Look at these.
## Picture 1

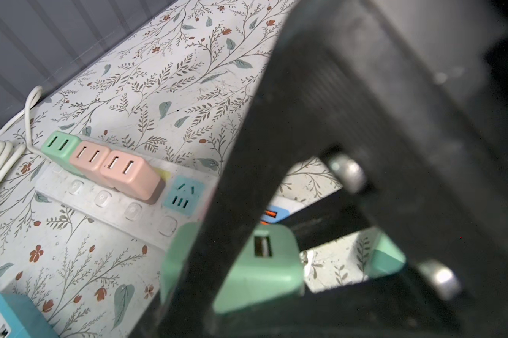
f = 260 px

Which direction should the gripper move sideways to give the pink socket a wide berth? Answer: Right.
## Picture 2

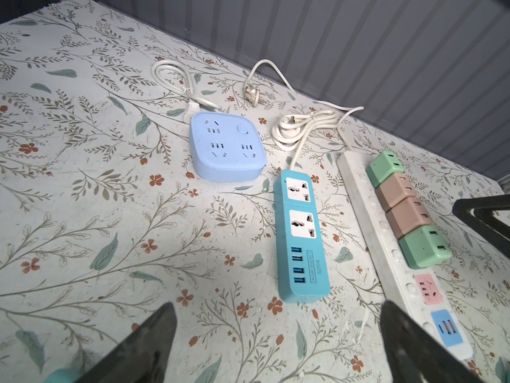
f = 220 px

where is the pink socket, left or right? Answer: Right.
